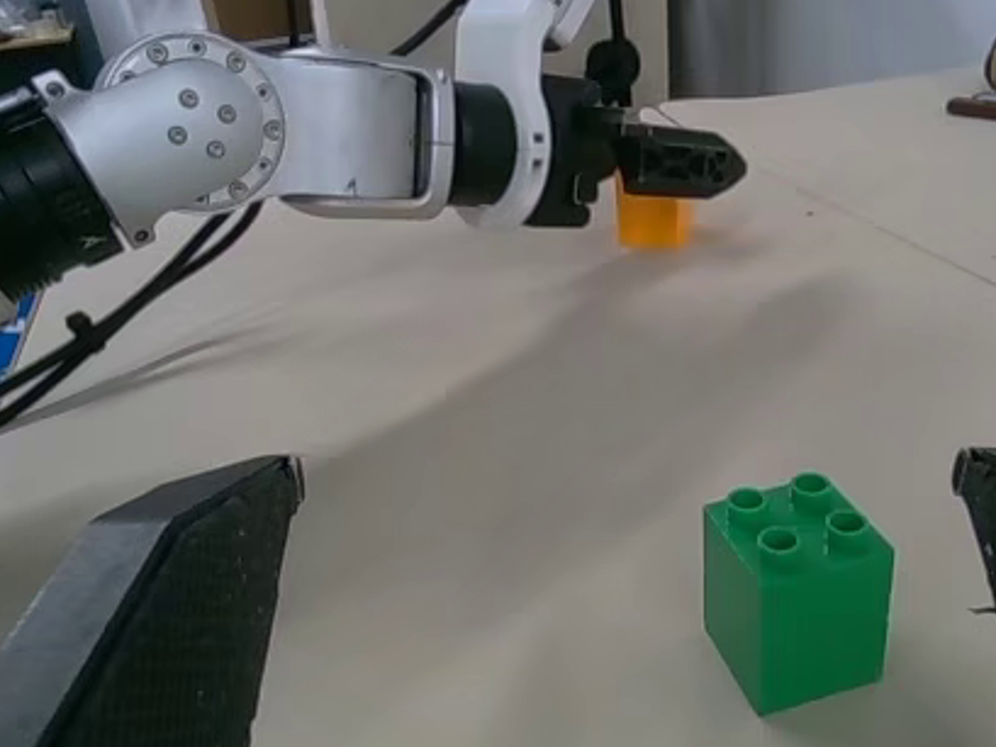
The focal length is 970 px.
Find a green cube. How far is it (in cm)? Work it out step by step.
Position in the image: (799, 565)
Endpoints: (798, 478), (798, 704)
Size in the image = 704 - 478 = 226 px
Real size ≈ 4.9 cm
Depth = focal length × real size / size in the image = 970 × 4.9 / 226 = 21.0 cm
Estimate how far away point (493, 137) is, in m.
0.365
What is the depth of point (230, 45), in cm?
31.0
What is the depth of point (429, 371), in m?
0.371
